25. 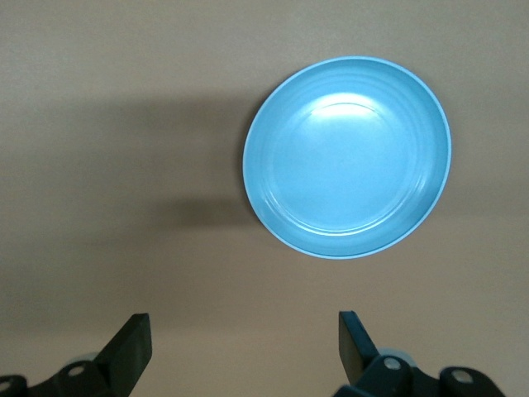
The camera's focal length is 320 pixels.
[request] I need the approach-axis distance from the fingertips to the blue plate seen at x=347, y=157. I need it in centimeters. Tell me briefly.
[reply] It's 16.5 cm.
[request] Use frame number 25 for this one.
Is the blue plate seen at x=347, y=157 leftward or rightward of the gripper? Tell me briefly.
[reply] Right.
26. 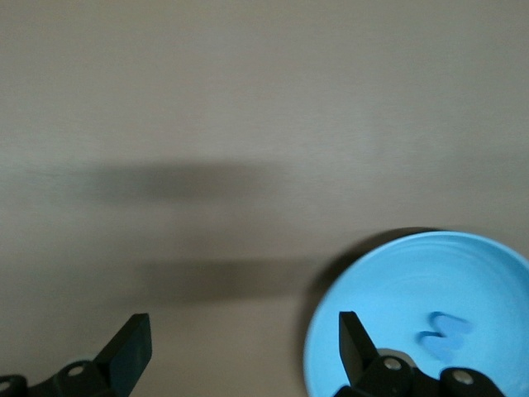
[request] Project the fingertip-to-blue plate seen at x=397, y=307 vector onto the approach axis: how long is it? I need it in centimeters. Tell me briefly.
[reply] Something like 8.9 cm.
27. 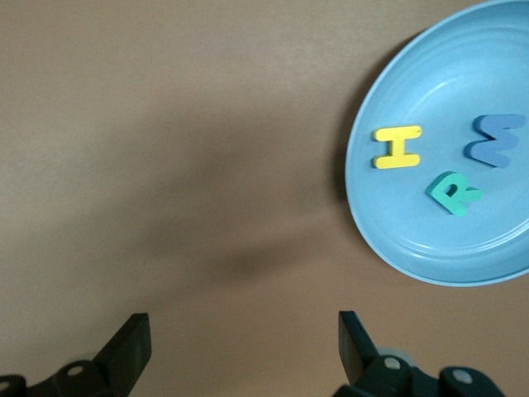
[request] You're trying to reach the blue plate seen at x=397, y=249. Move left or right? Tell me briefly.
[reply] Right, as far as I can tell.
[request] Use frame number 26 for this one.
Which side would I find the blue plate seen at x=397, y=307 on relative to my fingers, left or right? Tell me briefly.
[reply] Right, as far as I can tell.
